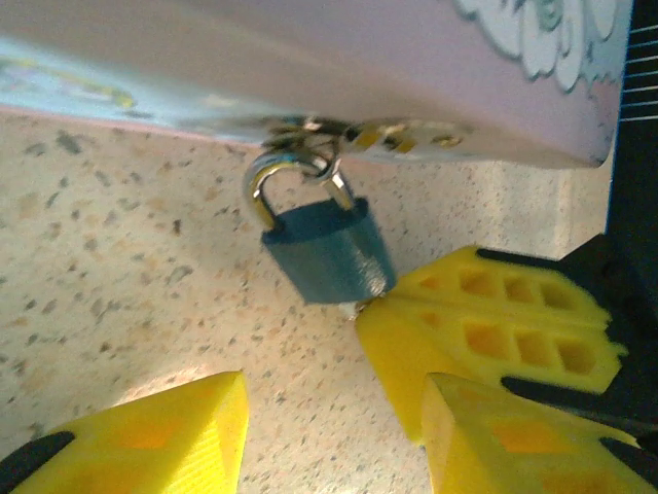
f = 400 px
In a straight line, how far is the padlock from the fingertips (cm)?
3.6
